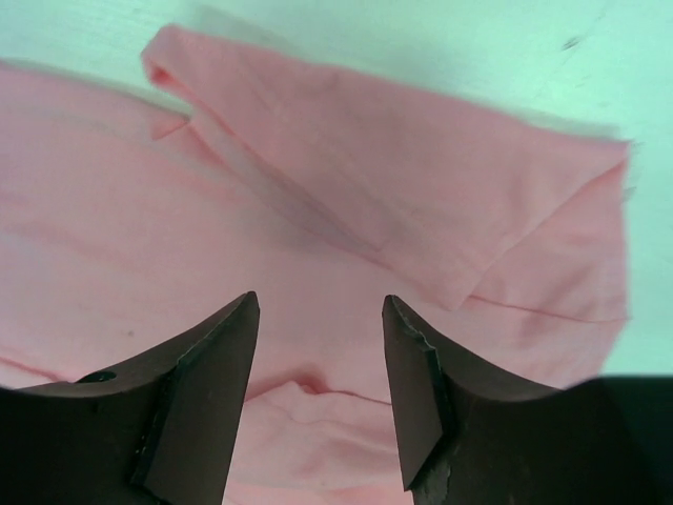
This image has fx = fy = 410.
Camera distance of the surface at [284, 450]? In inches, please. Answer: 9.7 inches.
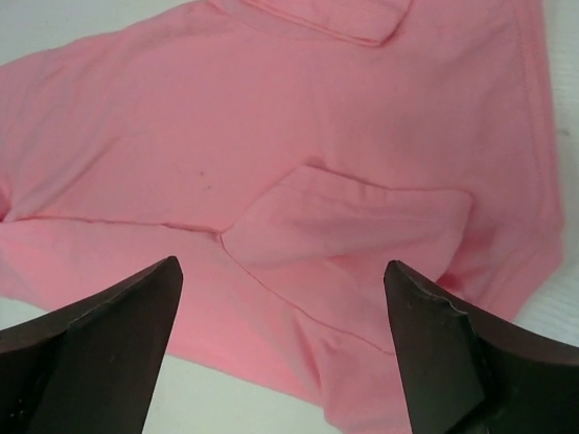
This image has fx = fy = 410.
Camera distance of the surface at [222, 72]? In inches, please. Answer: 12.3 inches.
